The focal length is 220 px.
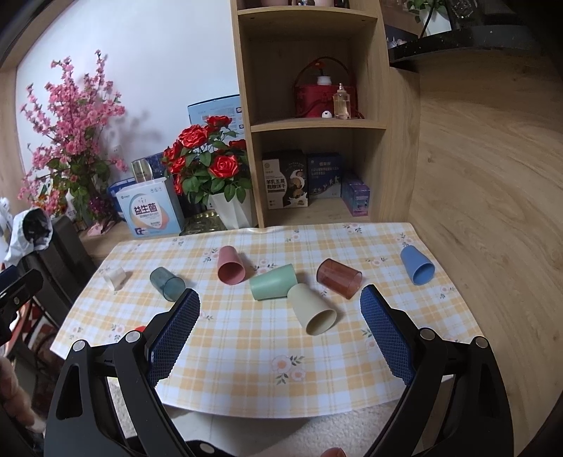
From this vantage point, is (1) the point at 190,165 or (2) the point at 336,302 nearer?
(2) the point at 336,302

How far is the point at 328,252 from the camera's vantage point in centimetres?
62.6

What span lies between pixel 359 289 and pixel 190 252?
1.752ft

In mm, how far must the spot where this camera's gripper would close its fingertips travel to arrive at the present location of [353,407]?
319

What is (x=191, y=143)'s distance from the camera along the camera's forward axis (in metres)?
0.515

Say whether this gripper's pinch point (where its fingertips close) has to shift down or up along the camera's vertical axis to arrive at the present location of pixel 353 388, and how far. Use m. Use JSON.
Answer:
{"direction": "down", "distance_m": 0.238}

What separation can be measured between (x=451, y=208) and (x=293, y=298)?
486 millimetres

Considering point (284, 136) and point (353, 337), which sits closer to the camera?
point (353, 337)

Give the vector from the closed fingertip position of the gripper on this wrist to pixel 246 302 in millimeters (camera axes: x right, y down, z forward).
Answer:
(-77, 129, 369)

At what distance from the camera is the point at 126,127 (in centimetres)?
84.5

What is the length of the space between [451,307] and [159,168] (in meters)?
1.127

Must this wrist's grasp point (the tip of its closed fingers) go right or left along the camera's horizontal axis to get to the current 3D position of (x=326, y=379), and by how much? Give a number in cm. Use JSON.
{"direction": "right", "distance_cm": 8.7}

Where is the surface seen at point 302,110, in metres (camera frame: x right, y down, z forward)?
(0.092, -0.470, 0.731)

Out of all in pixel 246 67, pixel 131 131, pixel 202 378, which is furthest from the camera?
pixel 131 131

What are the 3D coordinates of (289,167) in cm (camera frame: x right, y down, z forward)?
(4.5, -26.1, 83.7)

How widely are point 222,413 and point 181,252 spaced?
53.7 cm

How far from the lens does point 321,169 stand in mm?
906

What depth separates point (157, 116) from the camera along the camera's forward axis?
83.6 centimetres

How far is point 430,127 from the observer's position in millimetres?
476

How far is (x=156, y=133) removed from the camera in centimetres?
88.2

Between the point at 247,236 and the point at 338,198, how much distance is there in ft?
1.606

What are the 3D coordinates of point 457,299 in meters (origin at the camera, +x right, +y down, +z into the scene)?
(0.467, 0.171, 0.401)

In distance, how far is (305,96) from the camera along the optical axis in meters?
0.689

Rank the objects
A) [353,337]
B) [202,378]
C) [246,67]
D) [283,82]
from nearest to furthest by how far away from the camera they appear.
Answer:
1. [202,378]
2. [353,337]
3. [246,67]
4. [283,82]

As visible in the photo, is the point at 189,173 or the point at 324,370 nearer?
the point at 324,370

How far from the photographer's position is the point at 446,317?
0.369 meters

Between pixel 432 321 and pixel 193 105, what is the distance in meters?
1.090
